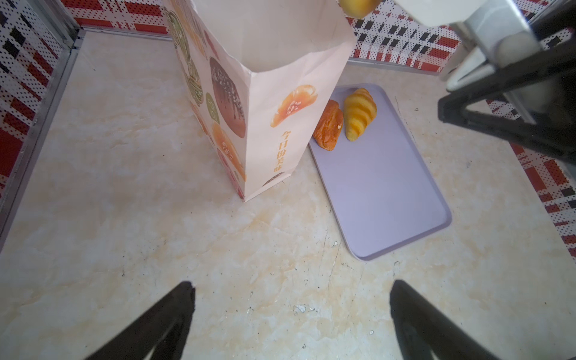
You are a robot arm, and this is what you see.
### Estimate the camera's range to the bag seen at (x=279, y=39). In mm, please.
About 285 millimetres from the camera.

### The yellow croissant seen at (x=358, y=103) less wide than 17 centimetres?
yes

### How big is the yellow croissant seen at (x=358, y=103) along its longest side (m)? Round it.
Roughly 0.11 metres at its longest.

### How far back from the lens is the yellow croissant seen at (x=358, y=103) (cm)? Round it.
It's about 46 centimetres away.

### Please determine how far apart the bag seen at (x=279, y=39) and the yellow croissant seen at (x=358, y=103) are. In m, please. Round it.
Just about 0.25 metres.

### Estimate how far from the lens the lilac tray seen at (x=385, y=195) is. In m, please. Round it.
The lilac tray seen at (x=385, y=195) sits about 0.44 metres away.

